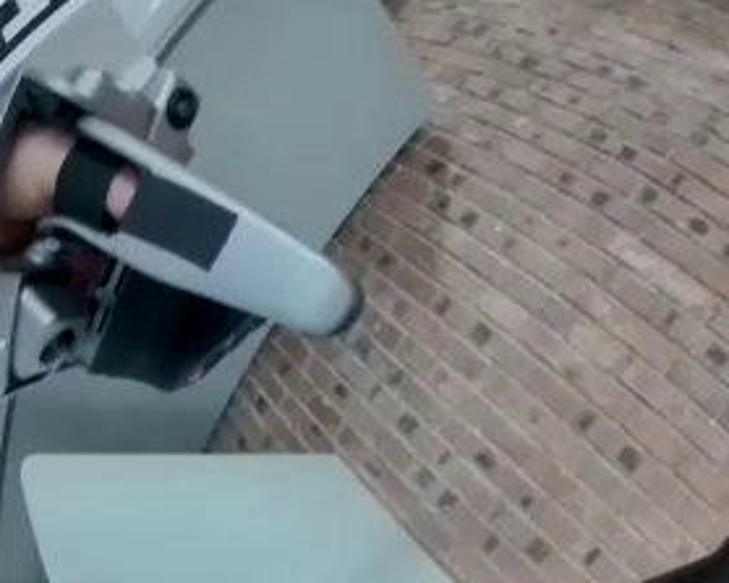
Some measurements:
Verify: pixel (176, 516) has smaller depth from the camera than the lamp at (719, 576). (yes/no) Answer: No.
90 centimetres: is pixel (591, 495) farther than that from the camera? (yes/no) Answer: No.
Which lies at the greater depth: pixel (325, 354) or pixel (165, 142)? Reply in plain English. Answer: Pixel (325, 354) is deeper.
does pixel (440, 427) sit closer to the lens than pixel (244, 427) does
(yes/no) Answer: Yes.
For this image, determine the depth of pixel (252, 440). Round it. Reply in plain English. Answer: Its depth is about 99 centimetres.
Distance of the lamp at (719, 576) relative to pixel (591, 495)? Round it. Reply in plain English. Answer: The distance is about 50 centimetres.
